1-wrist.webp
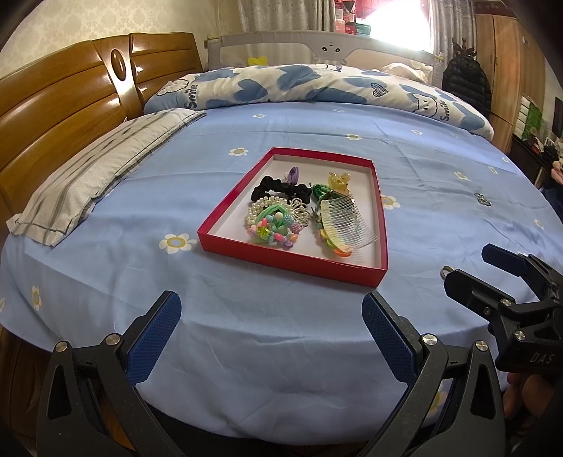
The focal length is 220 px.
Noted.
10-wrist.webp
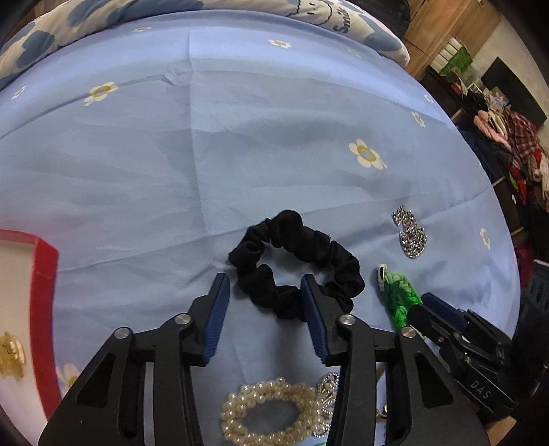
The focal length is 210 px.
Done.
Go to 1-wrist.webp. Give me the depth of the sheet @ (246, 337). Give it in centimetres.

17.3 centimeters

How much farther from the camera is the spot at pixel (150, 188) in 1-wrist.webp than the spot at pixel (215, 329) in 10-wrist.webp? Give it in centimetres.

30.6 centimeters

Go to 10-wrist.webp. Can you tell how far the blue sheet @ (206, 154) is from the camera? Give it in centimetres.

15.5 centimeters

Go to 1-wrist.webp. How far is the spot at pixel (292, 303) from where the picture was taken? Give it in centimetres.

19.7 centimeters

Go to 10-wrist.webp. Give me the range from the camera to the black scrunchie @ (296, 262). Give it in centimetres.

13.9 centimeters

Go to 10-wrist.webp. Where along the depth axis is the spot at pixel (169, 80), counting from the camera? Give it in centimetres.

18.5 centimeters

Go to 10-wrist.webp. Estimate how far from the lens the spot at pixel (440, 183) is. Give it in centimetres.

25.0 centimeters

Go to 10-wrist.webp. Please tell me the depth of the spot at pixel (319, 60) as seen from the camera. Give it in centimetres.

31.0 centimeters

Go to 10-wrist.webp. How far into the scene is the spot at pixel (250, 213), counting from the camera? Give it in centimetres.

14.5 centimeters

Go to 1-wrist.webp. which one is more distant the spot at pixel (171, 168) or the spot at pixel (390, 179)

the spot at pixel (171, 168)

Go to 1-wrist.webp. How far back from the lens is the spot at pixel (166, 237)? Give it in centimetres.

27.0 centimeters

